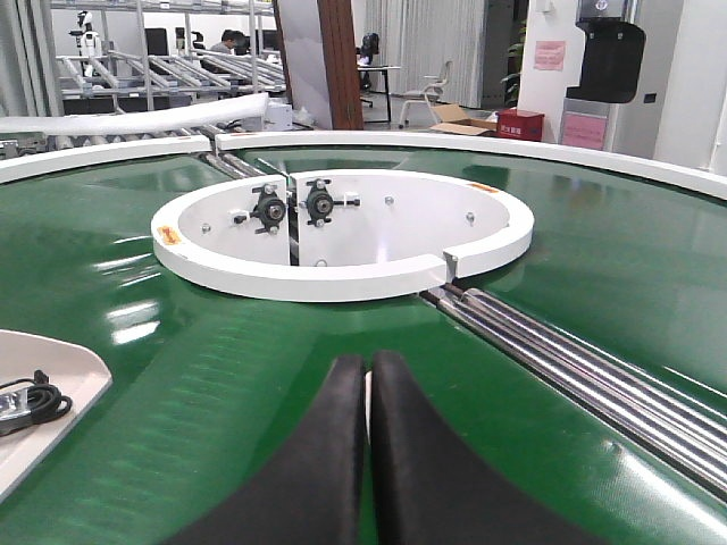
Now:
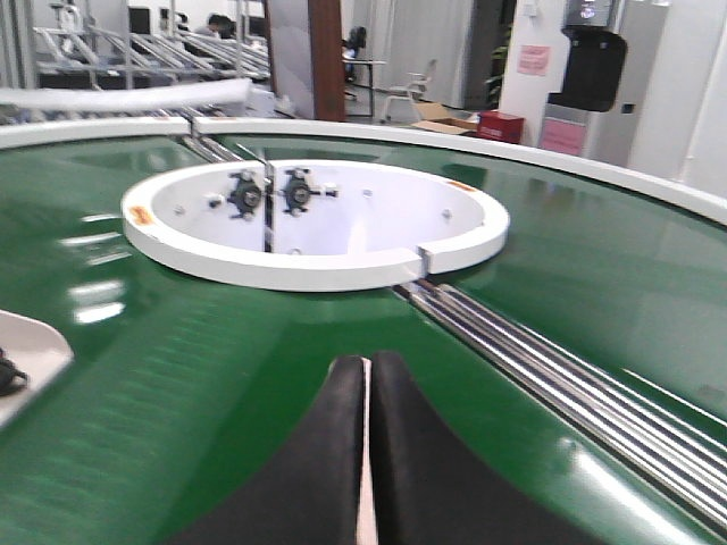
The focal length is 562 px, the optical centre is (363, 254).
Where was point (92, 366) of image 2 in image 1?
[131, 387]
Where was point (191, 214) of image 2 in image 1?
[217, 230]
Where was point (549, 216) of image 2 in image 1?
[575, 213]
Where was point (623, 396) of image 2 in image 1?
[666, 396]
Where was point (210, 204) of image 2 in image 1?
[235, 220]
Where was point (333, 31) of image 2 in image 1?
[346, 39]
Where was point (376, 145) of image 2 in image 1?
[395, 151]
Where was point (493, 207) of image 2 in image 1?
[517, 207]
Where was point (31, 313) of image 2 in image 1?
[70, 338]
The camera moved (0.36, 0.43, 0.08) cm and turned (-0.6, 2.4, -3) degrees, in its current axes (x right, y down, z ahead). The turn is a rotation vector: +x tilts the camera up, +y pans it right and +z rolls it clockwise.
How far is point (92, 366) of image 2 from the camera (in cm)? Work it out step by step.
In image 1: (131, 387)
Lens distortion: small
Without the rotation = (131, 387) rotated by (0.6, -2.4, 3) degrees = (97, 370)
Shift in x = 97 - 92 = 5 px, too small to triangulate
Depth by eye ~ 53.6 cm
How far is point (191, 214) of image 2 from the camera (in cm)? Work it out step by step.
In image 1: (217, 230)
Lens distortion: small
Without the rotation = (217, 230) rotated by (0.6, -2.4, 3) degrees = (193, 215)
Shift in x = 193 - 191 = 2 px, too small to triangulate
Depth by eye ~ 104.7 cm
